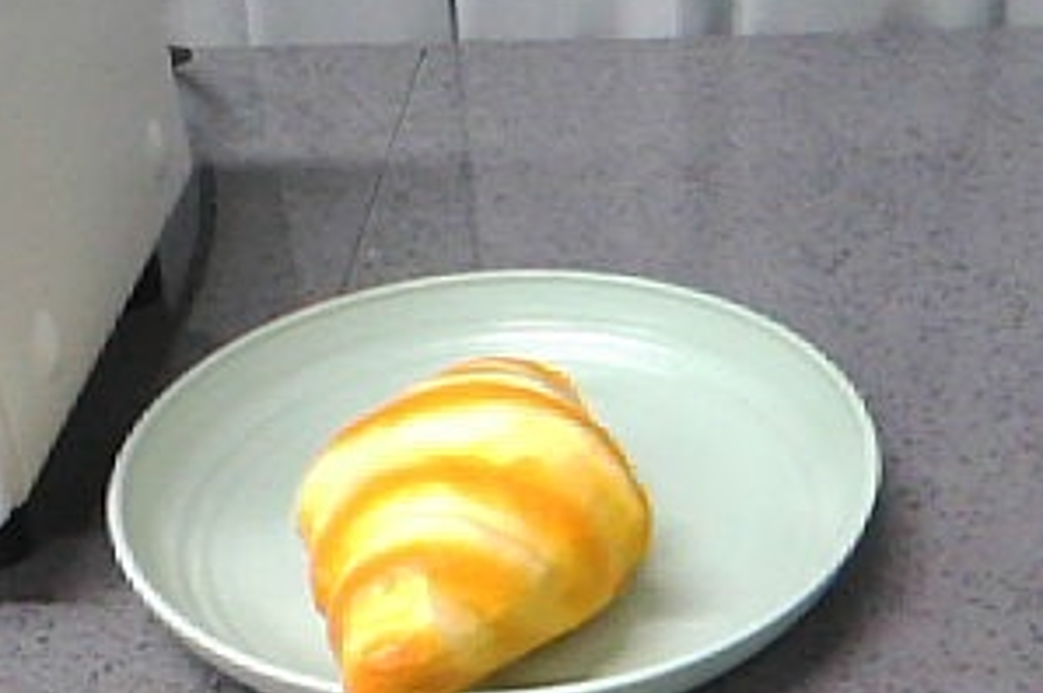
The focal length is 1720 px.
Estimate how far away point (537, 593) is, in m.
0.375
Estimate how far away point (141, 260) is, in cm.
51.8
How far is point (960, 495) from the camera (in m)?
0.467
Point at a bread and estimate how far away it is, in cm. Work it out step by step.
Position in the image: (477, 516)
Opposite edges: (319, 606), (611, 439)
Size in pixels = √((611 − 319)² + (606 − 439)²) = 336 px
True size ≈ 7.7 cm
Distance = focal length × true size ÷ size in pixels = 1720 × 7.7 ÷ 336 = 39.4 cm
